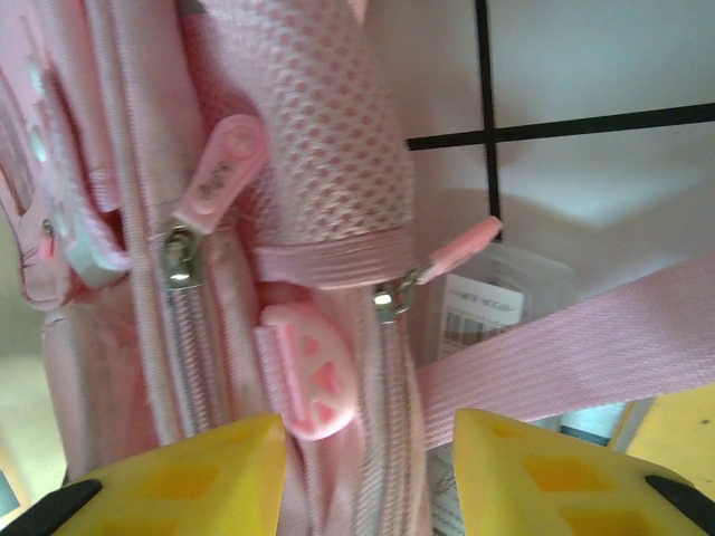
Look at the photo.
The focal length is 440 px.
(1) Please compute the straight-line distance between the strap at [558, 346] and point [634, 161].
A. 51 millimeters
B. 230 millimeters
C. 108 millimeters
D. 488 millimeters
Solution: A
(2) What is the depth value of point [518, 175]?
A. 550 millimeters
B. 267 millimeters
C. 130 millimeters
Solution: C
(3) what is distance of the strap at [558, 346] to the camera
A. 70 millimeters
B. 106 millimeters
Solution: B
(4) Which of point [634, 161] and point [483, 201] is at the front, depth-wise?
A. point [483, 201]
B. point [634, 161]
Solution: B
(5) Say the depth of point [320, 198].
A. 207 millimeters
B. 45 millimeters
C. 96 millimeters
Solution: C
